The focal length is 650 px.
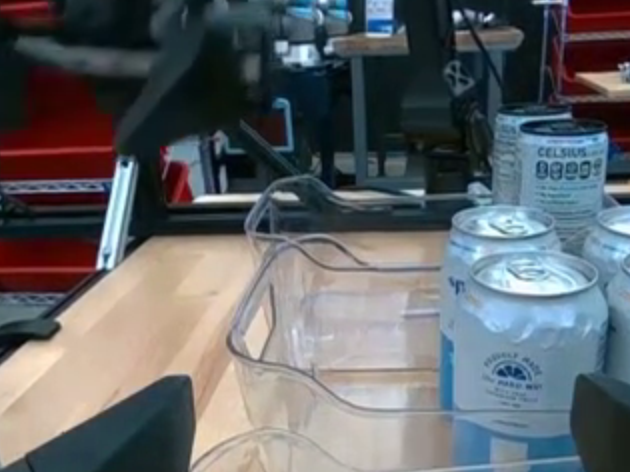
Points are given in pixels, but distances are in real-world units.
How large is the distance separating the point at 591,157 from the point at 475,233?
125mm

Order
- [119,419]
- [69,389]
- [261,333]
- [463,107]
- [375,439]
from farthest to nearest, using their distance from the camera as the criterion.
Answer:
[463,107], [69,389], [261,333], [375,439], [119,419]

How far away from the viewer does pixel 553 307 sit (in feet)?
0.851

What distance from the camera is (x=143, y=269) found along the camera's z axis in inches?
27.02

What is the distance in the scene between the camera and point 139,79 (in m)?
0.333

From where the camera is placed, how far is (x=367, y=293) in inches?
22.99

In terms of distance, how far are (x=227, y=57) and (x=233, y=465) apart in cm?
22.2

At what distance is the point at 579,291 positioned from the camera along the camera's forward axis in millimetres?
265

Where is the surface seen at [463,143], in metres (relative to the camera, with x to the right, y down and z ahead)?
(0.166, -0.103, 0.732)

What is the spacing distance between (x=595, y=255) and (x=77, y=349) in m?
0.393

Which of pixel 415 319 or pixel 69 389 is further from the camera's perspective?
pixel 415 319

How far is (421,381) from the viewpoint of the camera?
434 mm

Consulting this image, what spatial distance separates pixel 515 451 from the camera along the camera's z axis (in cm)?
27.0

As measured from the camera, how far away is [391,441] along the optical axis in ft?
0.991

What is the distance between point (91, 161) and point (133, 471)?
1.944m

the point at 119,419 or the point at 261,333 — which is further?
the point at 261,333

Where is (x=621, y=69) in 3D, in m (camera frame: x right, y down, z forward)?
(1.448, -0.785, 3.092)

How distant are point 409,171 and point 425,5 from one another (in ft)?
0.648

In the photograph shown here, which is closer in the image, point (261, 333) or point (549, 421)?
point (549, 421)

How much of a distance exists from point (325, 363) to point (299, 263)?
8.0 centimetres

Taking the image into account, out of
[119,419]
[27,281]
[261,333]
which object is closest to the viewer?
[119,419]

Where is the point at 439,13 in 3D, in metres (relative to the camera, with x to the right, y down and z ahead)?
(0.123, -0.219, 0.654)

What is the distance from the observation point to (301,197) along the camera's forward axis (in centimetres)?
77.5
